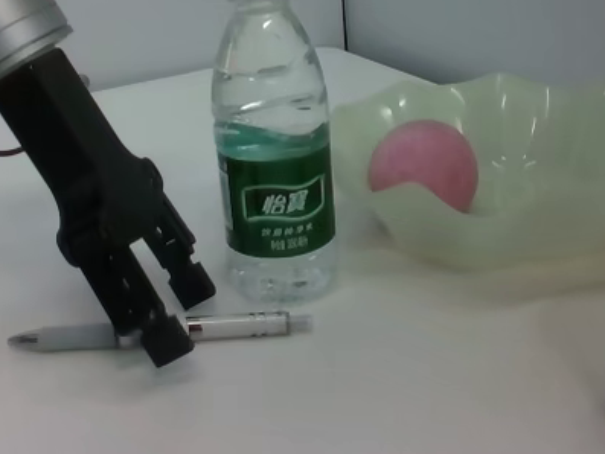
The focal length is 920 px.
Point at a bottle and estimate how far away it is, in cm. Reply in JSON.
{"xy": [273, 147], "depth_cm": 45.6}
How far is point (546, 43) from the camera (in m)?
0.721
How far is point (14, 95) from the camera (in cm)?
40.2
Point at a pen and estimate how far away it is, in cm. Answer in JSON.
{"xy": [249, 326], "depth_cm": 45.4}
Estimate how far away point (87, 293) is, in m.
0.514
